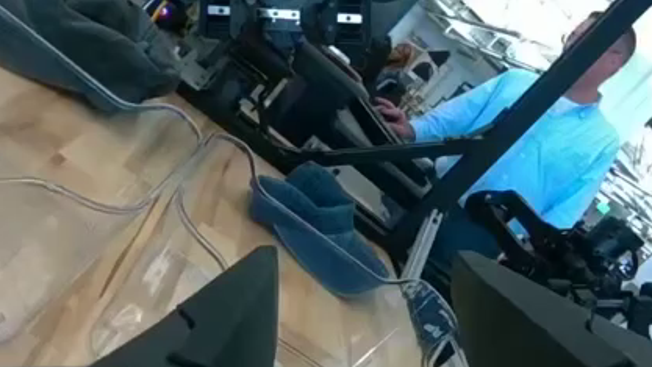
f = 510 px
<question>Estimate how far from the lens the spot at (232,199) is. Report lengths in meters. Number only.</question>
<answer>0.488</answer>
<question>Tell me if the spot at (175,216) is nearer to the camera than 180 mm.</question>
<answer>No</answer>
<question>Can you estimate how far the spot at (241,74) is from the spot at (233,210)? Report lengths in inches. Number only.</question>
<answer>10.9</answer>
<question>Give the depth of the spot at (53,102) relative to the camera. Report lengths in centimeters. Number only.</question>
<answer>40.2</answer>
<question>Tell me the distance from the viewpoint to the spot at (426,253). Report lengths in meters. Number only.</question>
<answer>0.716</answer>
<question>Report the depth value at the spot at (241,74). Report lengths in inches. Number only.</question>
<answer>27.1</answer>
